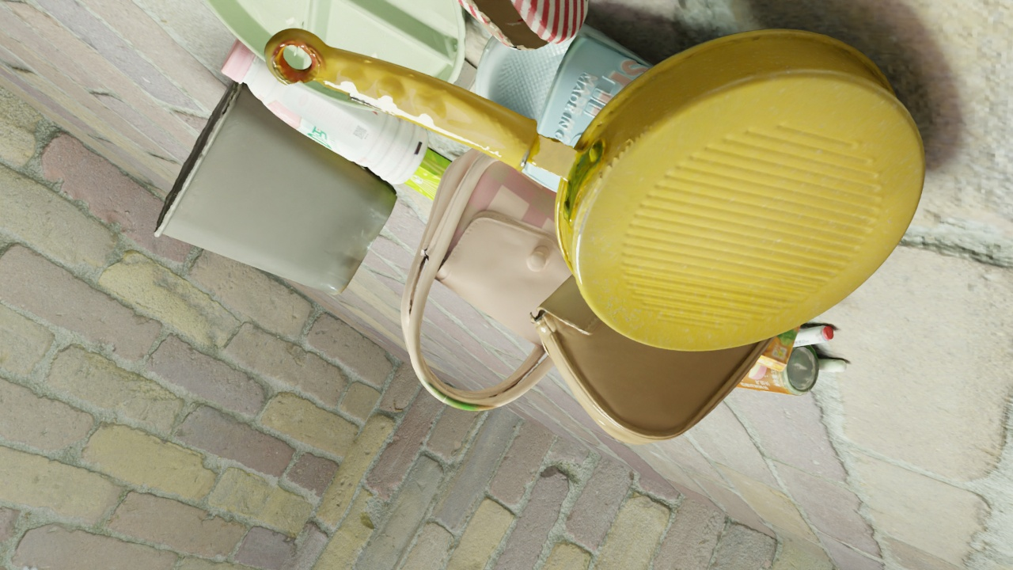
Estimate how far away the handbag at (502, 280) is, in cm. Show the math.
Endpoints: (504, 163), (459, 409)
Actual size ≈ 23.4 cm
Size in the image = √((504 − 459)² + (409 − 163)²) = 250 px
Focal length ≈ 730 px
Distance from the camera = focal length × actual size / size in the image = 730 × 23.4 / 250 = 68.3 cm
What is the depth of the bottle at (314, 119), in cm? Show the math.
Endpoints: (221, 68), (422, 162)
Actual size ≈ 21.3 cm
Size in the image = √((422 − 221)² + (162 − 68)²) = 222 px
Distance from the camera = focal length × actual size / size in the image = 730 × 21.3 / 222 = 70.0 cm
